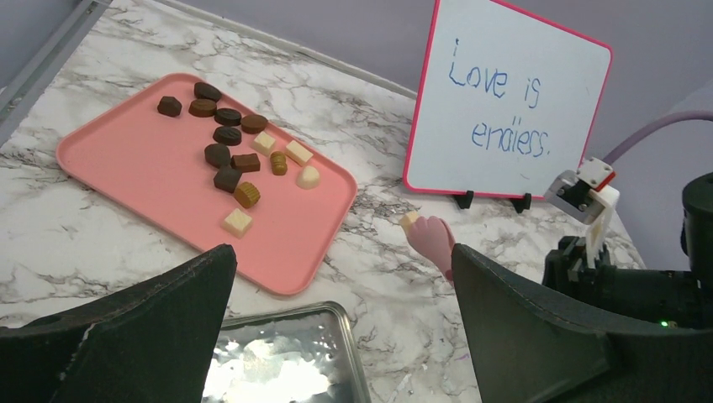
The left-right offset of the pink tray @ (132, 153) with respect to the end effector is 255 mm left.
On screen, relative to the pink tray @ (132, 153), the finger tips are lower.
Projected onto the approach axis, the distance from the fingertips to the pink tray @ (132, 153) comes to 237 mm.
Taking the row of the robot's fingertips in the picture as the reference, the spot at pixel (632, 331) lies below it.
